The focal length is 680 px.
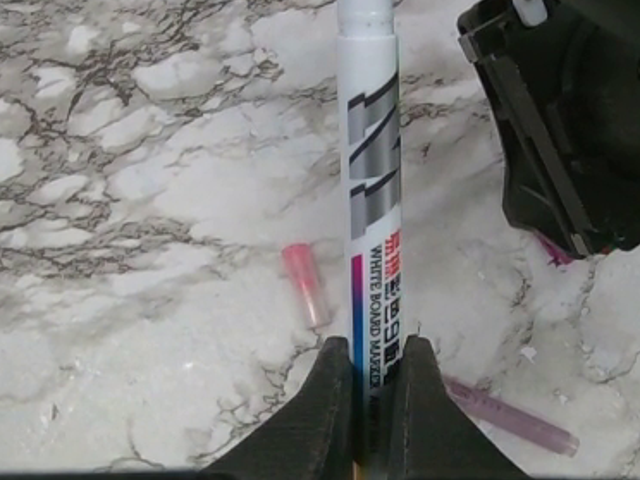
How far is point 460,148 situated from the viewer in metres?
0.332

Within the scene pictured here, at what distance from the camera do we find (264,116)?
335 millimetres

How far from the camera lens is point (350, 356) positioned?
129mm

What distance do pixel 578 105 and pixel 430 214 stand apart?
0.410 ft

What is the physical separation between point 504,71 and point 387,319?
0.123 m

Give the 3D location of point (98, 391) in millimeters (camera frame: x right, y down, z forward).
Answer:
(-97, 68, 313)

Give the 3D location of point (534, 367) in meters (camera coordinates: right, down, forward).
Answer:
(0.103, 0.061, 0.313)

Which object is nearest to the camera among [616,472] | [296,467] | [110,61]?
[296,467]

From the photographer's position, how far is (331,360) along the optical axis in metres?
0.128

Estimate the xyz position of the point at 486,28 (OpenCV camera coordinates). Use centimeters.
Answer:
(5.3, -6.7, 21.1)

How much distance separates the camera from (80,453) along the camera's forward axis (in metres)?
0.309

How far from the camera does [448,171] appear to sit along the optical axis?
1.083ft

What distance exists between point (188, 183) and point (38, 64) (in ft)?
0.295

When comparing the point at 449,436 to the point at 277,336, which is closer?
the point at 449,436

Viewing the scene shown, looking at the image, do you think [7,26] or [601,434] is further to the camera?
[7,26]

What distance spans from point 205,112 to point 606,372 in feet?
0.760

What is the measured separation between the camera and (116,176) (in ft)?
1.083

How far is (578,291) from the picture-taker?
0.320m

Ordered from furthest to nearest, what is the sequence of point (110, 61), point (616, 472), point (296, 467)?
point (110, 61)
point (616, 472)
point (296, 467)

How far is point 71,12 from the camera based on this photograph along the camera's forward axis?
34.4cm

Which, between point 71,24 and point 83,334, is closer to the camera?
point 83,334

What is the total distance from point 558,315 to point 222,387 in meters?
0.163

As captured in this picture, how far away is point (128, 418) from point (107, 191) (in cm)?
10.4
